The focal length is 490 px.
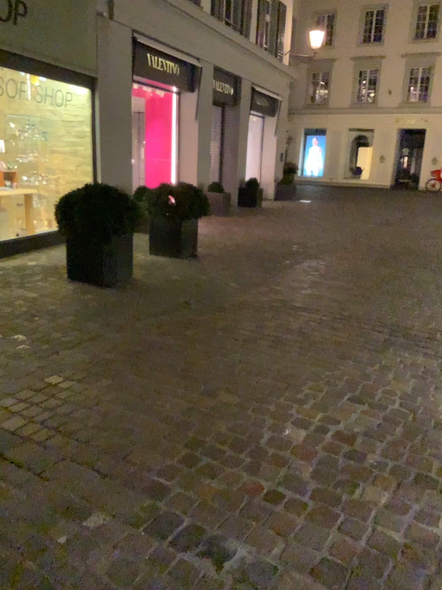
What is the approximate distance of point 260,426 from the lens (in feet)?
8.32

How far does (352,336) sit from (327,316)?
480mm

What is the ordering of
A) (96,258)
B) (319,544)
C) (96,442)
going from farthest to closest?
(96,258), (96,442), (319,544)

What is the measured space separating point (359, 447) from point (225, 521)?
84 centimetres

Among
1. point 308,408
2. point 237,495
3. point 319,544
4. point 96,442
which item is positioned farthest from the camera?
point 308,408

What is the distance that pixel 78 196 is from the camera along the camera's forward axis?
4938mm

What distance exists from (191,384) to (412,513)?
1.42m

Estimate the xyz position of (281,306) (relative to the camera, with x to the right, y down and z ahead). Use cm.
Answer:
(56, 17, 451)

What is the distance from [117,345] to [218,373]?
0.85 metres

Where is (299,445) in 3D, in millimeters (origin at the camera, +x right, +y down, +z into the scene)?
(385, 759, 2391)

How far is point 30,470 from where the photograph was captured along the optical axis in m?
2.15

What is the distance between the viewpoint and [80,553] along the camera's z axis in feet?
5.64

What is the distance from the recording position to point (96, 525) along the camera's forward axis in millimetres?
1843

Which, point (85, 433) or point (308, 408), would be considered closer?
point (85, 433)

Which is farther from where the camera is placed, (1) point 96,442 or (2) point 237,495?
(1) point 96,442

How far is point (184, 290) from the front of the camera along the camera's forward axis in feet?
16.3

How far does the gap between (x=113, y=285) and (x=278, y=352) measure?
215cm

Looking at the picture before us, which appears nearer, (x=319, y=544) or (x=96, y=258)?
(x=319, y=544)

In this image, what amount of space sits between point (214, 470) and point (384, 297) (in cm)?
322

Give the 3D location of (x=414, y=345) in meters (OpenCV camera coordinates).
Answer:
(1.45, 0.43, 3.68)

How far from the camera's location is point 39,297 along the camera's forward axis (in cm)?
453

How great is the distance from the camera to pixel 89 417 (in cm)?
259

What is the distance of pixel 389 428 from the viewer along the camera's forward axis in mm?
2557
